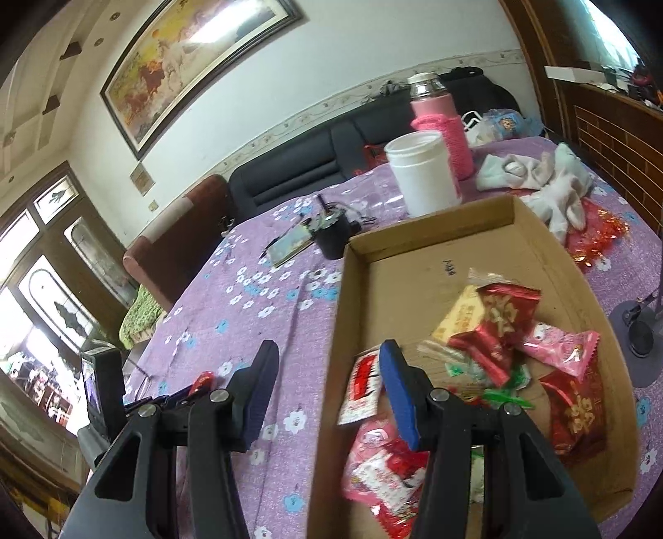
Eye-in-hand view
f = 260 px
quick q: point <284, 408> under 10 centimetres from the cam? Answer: No.
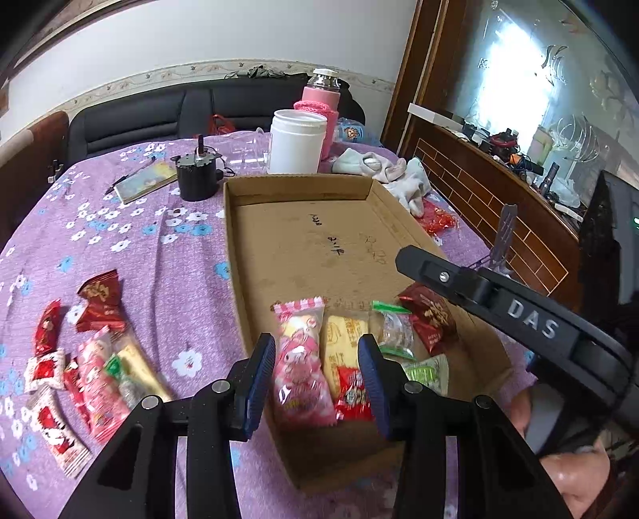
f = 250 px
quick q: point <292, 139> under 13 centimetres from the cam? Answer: No.
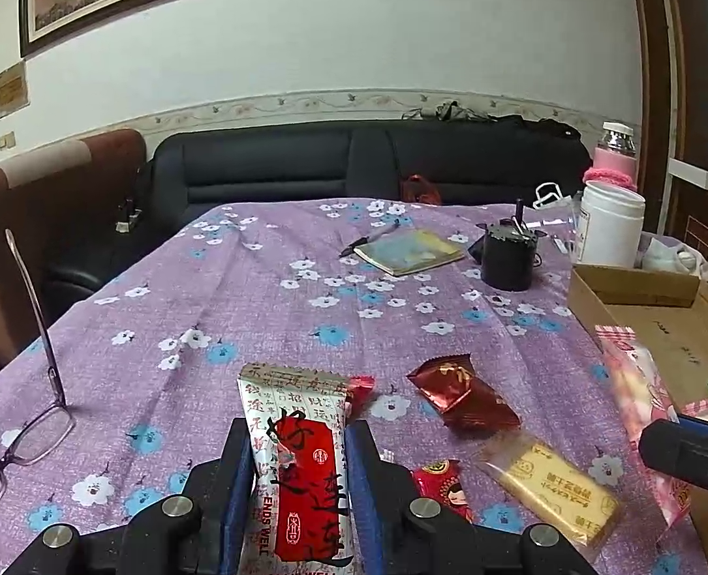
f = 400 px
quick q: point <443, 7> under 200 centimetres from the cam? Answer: Yes.
